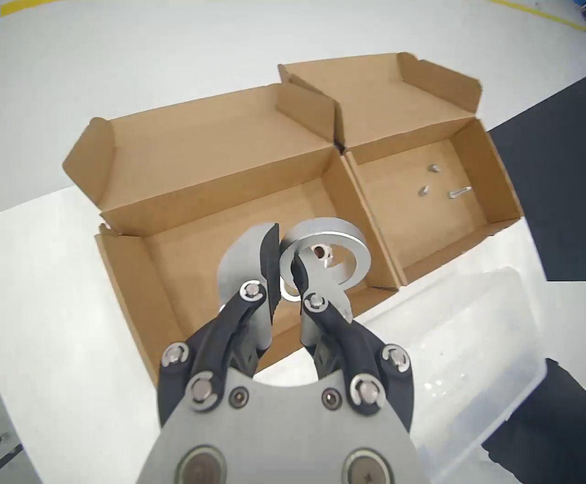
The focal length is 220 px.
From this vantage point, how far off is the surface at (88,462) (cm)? approximately 24.2 cm
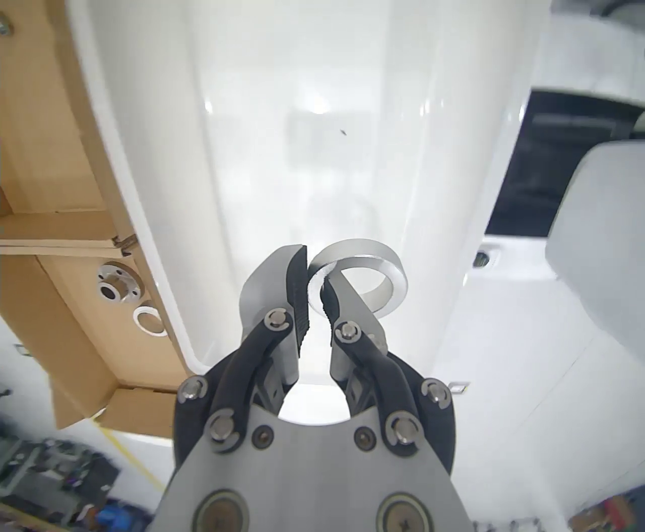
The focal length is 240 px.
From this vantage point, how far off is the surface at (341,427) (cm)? approximately 6.1 cm
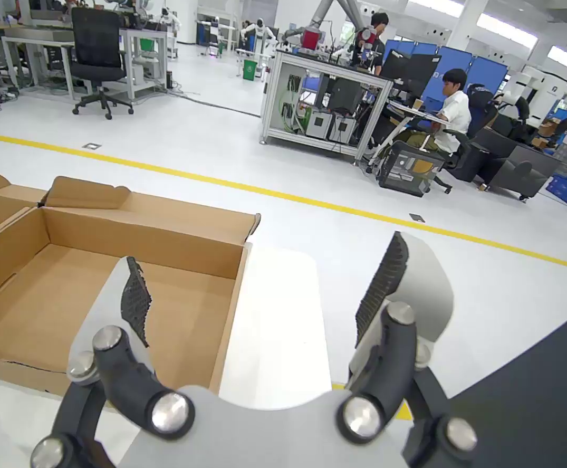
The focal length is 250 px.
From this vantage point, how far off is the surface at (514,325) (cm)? approximately 156.8 cm
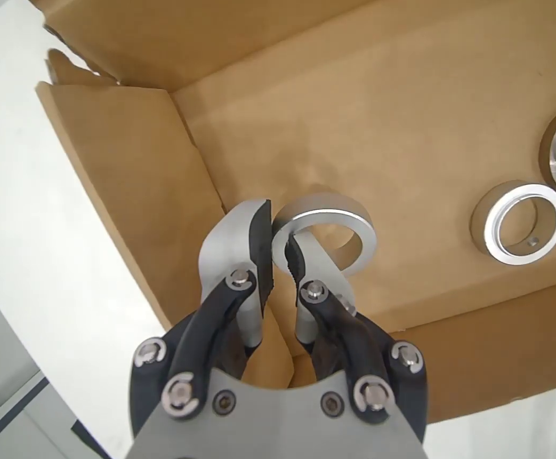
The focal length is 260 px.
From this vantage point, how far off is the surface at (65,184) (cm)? approximately 17.8 cm
